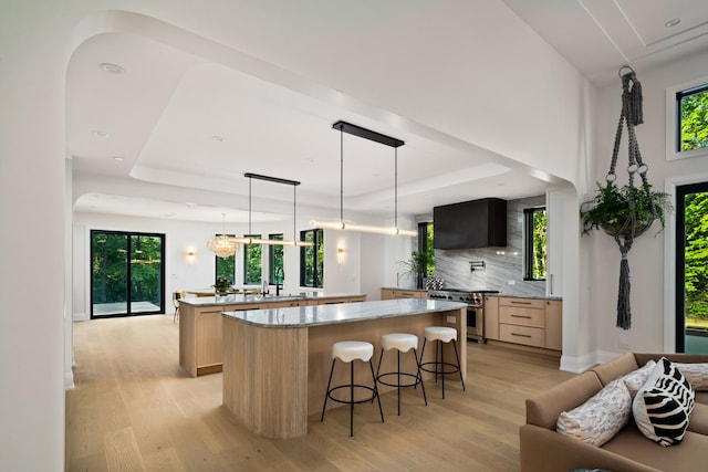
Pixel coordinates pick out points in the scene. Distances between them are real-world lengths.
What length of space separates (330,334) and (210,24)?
2.75 m

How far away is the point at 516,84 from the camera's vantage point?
13.1 feet

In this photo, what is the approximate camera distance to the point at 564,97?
15.7 feet

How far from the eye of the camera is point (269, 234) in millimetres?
11445

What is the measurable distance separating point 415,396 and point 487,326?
3.15m

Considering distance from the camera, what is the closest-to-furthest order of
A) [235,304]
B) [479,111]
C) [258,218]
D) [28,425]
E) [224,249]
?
1. [28,425]
2. [479,111]
3. [235,304]
4. [224,249]
5. [258,218]

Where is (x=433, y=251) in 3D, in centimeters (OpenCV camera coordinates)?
(176, 35, 860)

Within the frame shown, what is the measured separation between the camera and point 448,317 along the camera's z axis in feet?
15.4

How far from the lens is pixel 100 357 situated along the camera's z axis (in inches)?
223

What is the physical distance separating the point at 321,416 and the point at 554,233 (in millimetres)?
4390

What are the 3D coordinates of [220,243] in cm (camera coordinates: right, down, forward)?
(-300, 17, 867)

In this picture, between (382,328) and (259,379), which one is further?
(382,328)

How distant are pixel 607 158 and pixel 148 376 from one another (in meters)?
6.67

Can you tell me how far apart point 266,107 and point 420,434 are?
3.22 meters

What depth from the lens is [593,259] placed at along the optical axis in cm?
536

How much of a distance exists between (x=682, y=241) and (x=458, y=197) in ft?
10.3

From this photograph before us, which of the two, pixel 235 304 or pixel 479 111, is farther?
pixel 235 304

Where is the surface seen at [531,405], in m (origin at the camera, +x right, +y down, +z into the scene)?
(0.90, 0.86, 1.95)

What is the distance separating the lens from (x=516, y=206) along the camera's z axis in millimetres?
7027

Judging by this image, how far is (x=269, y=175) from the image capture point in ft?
20.4

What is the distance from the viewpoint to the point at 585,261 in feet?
17.2

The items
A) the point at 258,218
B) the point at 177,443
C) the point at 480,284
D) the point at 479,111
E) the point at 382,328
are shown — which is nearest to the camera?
the point at 177,443

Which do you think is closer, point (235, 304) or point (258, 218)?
point (235, 304)
